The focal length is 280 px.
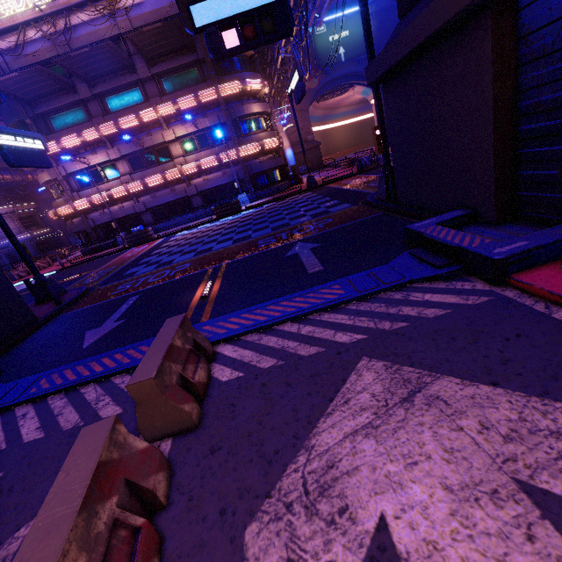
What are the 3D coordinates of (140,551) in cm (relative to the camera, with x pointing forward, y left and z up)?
(197, 99, -189)

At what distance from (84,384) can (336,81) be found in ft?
175

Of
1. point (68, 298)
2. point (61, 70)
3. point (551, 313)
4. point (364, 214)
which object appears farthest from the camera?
point (61, 70)

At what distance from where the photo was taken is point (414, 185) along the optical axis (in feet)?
25.3

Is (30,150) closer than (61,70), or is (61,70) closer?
(30,150)

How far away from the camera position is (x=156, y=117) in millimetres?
22969

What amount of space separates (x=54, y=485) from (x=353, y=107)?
89704mm

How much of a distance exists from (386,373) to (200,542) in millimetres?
2247

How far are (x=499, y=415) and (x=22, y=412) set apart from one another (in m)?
6.62

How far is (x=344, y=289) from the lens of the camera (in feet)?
16.6

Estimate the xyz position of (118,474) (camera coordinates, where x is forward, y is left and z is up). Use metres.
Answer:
(2.25, 1.30, -1.55)

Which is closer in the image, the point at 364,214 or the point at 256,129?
the point at 364,214

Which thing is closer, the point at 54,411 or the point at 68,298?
the point at 54,411

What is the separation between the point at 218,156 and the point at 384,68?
19.7 m

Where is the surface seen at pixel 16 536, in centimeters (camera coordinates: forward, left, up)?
(265, 250, -241)

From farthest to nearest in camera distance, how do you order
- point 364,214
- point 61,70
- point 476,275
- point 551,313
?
point 61,70
point 364,214
point 476,275
point 551,313

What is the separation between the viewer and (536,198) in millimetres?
4742

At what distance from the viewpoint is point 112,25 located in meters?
21.2

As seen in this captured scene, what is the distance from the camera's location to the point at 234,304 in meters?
6.11

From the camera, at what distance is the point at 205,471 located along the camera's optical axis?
2672mm

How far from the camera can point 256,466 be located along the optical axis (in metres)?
2.57

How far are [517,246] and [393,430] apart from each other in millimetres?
3218

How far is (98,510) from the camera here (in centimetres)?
193
